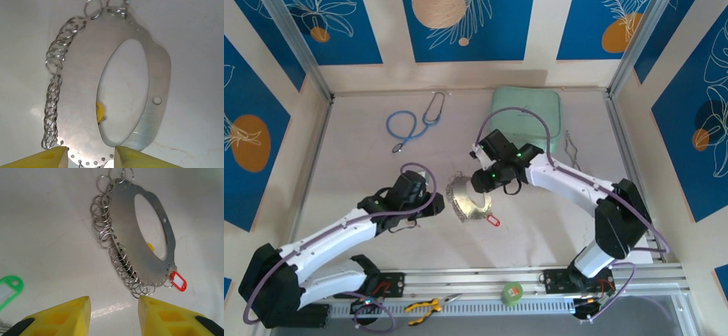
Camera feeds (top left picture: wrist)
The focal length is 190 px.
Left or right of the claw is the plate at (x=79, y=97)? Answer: Left, I think.
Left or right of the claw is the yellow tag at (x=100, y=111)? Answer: Right, I think.
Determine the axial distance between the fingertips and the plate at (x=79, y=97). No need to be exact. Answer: 117 mm from the fingertips.
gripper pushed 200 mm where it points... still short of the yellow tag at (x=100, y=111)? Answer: no
